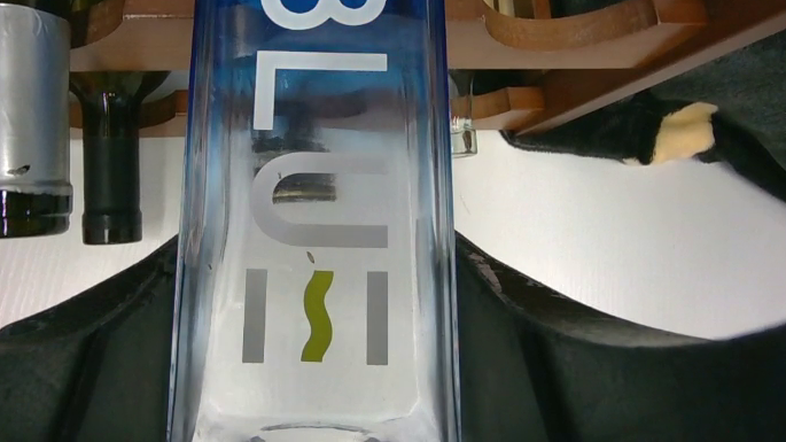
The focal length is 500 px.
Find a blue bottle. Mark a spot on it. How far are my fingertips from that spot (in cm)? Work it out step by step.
Where the fingertips would meet: at (317, 230), depth ≈ 14.9 cm
Blue bottle: at (314, 318), depth ≈ 9.9 cm
Forward = object depth - fingertip depth = 9.9 - 14.9 = -5.0 cm
Right of the fingertips ≈ 0.0 cm
Down from the fingertips ≈ 1.1 cm
Straight-line distance = √(forward² + right² + down²) = √((-5.0)² + 0.0² + 1.1²) = 5.1 cm
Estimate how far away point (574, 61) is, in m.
0.209
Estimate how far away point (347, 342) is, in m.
0.098
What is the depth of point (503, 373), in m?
0.083
